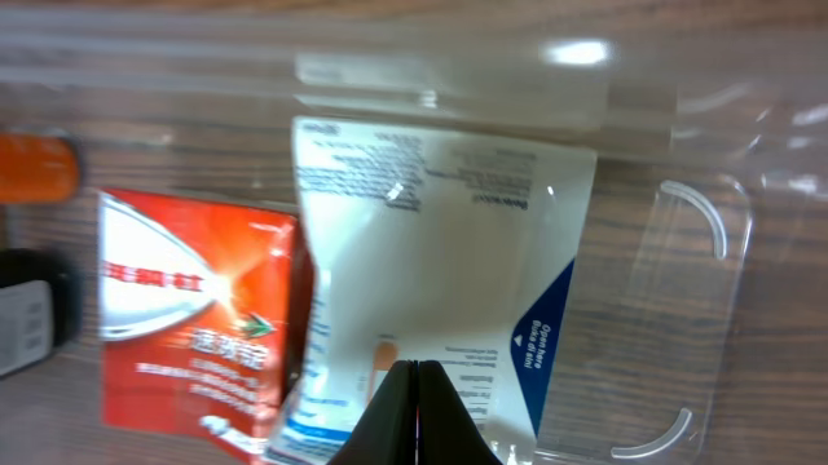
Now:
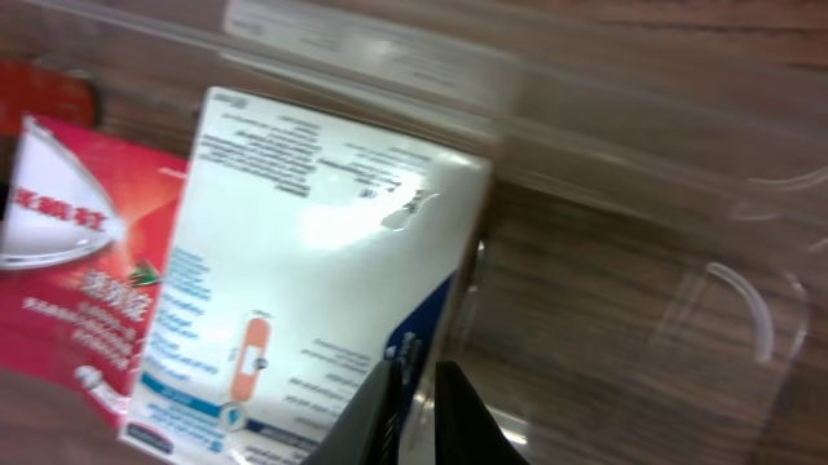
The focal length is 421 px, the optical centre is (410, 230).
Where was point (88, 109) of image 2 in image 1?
[72, 164]
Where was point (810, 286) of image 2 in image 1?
[751, 190]
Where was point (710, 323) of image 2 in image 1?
[675, 242]
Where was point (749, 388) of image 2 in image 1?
[716, 289]
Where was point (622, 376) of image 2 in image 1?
[611, 303]
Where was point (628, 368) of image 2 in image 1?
[614, 296]
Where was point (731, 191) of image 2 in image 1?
[671, 125]
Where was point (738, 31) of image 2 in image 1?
out of view
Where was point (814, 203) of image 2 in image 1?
[740, 121]
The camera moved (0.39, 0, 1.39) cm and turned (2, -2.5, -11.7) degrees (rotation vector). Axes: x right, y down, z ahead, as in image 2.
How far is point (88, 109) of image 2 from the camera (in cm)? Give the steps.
In image 1: (72, 164)
Lens distortion: small
With the camera's turn undone = (72, 164) rotated by (-2, 2.5, 11.7) degrees = (121, 118)
Disparity in x = 121 - 88 = 33 px
Pixels from centre = 121 - 410 = -289 px
Depth = (focal length * move right - pixels from centre * move ahead) / disparity = (421 * 0.39 - (-289) * 1.39) / 33 = (164.19 - (-401.71)) / 33 = 565.9 / 33 = 17.1 cm
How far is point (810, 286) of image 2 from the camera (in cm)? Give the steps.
In image 1: (751, 190)
Lens distortion: small
With the camera's turn undone = (751, 190) rotated by (-2, 2.5, 11.7) degrees = (782, 278)
Disparity in x = 782 - 810 = -28 px
Pixels from centre = 782 - 410 = 372 px
Depth = (focal length * move right - pixels from centre * move ahead) / disparity = (421 * 0.39 - 372 * 1.39) / (-28) = (164.19 - 517.08) / (-28) = -352.89 / (-28) = 12.6 cm
